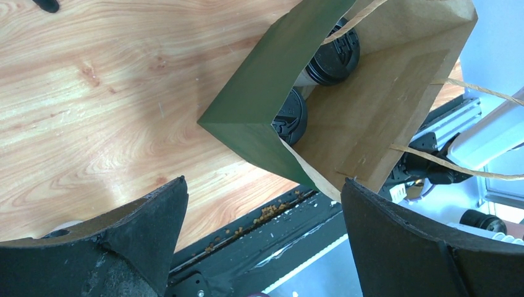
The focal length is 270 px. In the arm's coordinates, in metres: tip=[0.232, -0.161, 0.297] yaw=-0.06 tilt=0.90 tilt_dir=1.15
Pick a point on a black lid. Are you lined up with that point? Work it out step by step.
Black lid: pixel (330, 67)
Where the gripper would land if lowered straight down: (188, 149)
Error right in the picture ≈ 0.151 m
Error up in the picture ≈ 0.108 m
Picture right, in the arm's axes = (cos(yaw), sin(yaw)) = (cos(-0.06), sin(-0.06)) = (0.998, -0.060)
Picture up, in the arm's axes = (-sin(yaw), cos(yaw)) = (0.060, 0.998)
Move = error right × picture right + error up × picture up = 0.151 × (0.998, -0.060) + 0.108 × (0.060, 0.998) = (0.157, 0.099) m
New position = tip + move = (0.232, -0.161) + (0.157, 0.099) = (0.389, -0.062) m
Distance to move = √(0.157² + 0.099²) = 0.186 m
Lined up (within 0.02 m)? 0.186 ≥ 0.02, so no
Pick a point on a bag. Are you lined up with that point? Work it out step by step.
Bag: pixel (368, 111)
Where the gripper would land if lowered straight down: (188, 149)
Error right in the picture ≈ 0.156 m
Error up in the picture ≈ 0.050 m
Picture right, in the arm's axes = (cos(yaw), sin(yaw)) = (cos(-0.06), sin(-0.06)) = (0.998, -0.060)
Picture up, in the arm's axes = (-sin(yaw), cos(yaw)) = (0.060, 0.998)
Move = error right × picture right + error up × picture up = 0.156 × (0.998, -0.060) + 0.050 × (0.060, 0.998) = (0.159, 0.041) m
New position = tip + move = (0.232, -0.161) + (0.159, 0.041) = (0.391, -0.120) m
Distance to move = √(0.159² + 0.041²) = 0.164 m
Lined up (within 0.02 m)? 0.164 ≥ 0.02, so no
